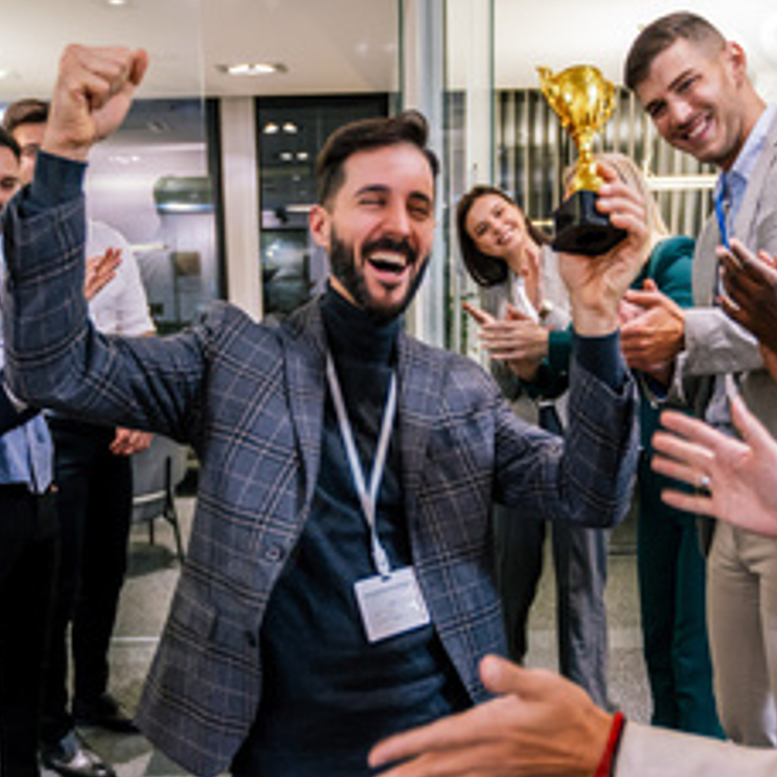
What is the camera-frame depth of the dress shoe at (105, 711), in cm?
345.9
